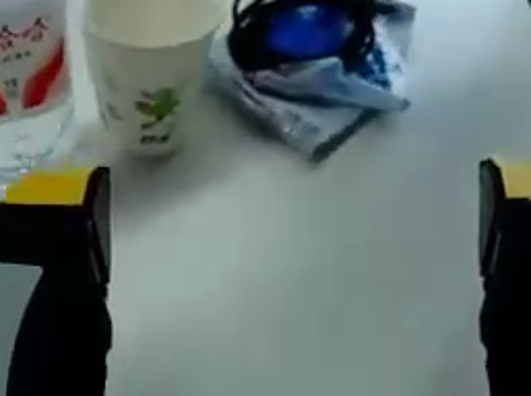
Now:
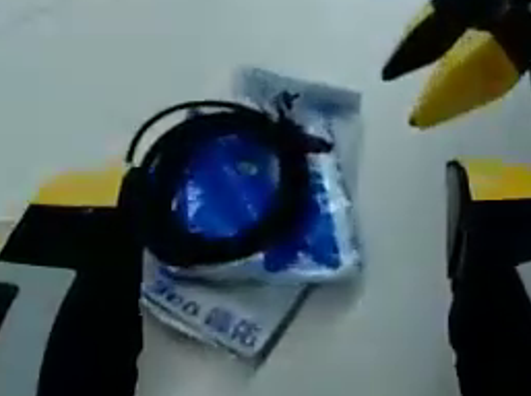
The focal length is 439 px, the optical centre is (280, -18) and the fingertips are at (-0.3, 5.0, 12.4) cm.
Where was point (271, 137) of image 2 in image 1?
[346, 6]
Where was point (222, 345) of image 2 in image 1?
[289, 134]
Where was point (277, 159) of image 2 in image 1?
[348, 18]
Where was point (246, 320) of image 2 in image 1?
[312, 123]
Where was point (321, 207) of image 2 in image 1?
[379, 54]
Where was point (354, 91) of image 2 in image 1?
[411, 6]
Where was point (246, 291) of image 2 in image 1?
[314, 106]
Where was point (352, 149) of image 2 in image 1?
[407, 42]
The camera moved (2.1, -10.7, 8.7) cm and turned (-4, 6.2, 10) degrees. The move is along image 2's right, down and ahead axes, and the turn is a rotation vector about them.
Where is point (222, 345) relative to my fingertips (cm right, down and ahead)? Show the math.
Match in image 1: (289, 134)
Lens distortion: too large to triangulate
Estimated depth ≈ 15.5 cm
Right of the camera ≈ -2.8 cm
Down from the camera ≈ 17.4 cm
Offset = (right, down, depth) - fingertips = (-2.8, 17.4, 15.5) - (-0.3, 5.0, 12.4) = (-2.5, 12.4, 3.1) cm
Would the fingertips close on that exact spot? no
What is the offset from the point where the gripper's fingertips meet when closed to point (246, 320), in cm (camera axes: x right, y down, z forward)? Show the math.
Match in image 1: (312, 123)
Lens distortion: too large to triangulate
Estimated depth ≈ 17.2 cm
Right of the camera ≈ -1.7 cm
Down from the camera ≈ 17.0 cm
Offset = (right, down, depth) - fingertips = (-1.7, 17.0, 17.2) - (-0.3, 5.0, 12.4) = (-1.4, 12.0, 4.8) cm
Would the fingertips close on that exact spot? no
